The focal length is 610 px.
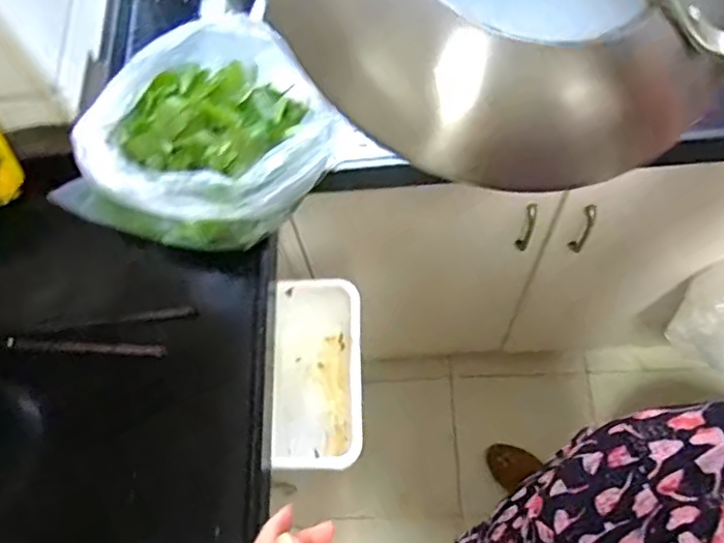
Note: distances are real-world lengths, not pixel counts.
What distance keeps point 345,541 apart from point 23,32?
986 mm

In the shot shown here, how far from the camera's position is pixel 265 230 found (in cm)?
63.4

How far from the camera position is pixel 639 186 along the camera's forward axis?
98.4 cm

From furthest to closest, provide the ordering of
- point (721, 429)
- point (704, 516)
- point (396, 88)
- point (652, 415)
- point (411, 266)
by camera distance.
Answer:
point (411, 266) > point (396, 88) > point (652, 415) > point (721, 429) > point (704, 516)

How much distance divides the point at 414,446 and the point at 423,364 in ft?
0.580

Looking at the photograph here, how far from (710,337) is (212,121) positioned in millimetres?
765

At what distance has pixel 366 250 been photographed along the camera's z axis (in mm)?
1255

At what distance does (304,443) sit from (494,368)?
67.8cm

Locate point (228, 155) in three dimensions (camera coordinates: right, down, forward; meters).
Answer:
(-0.132, -0.112, 0.612)

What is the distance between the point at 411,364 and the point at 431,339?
0.071 m

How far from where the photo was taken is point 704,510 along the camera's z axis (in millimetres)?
253

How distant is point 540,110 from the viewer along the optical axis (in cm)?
45.8

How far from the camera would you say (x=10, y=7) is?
0.572 m

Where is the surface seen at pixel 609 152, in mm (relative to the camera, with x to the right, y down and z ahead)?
(181, -85, 465)

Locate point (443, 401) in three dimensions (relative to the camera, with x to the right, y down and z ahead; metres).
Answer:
(0.176, 0.287, 1.326)

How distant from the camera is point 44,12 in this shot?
619 mm

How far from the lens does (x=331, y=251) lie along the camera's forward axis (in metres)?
1.245

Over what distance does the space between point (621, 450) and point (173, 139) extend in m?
0.494

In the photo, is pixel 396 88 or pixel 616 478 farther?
pixel 396 88

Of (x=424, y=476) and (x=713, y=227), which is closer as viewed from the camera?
(x=713, y=227)

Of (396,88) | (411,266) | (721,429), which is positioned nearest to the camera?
(721,429)

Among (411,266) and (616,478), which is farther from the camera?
(411,266)

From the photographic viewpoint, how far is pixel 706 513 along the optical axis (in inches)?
9.88
